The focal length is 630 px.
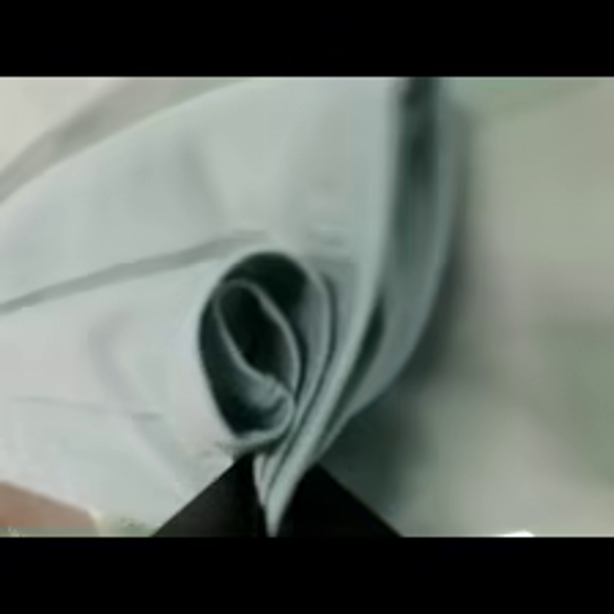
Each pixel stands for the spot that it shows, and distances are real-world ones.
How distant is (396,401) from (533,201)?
74mm

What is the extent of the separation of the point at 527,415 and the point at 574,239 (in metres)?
0.051

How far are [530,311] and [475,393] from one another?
0.032 metres

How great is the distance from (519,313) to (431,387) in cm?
3.7

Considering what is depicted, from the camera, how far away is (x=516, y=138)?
0.135 meters

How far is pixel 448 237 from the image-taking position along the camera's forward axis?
6.22 inches

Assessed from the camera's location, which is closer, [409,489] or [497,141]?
[497,141]

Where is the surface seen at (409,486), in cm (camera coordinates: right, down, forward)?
(4.5, 4.6, 19.9)

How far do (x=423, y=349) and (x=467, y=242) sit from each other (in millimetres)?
35

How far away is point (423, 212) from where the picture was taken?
16.0 centimetres

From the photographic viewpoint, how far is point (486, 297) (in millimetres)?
157

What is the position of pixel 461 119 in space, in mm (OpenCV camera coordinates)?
(44, -50, 142)

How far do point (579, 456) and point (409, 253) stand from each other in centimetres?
6.6

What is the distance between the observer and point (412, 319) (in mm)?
174

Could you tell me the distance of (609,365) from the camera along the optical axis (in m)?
0.141

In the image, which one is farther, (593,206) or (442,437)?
(442,437)

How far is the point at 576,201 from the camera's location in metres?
0.130

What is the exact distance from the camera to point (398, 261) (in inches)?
6.64

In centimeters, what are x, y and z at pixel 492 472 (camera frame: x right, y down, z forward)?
(6.4, 3.8, 17.9)

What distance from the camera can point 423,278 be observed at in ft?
0.548

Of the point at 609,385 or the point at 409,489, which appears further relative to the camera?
the point at 409,489
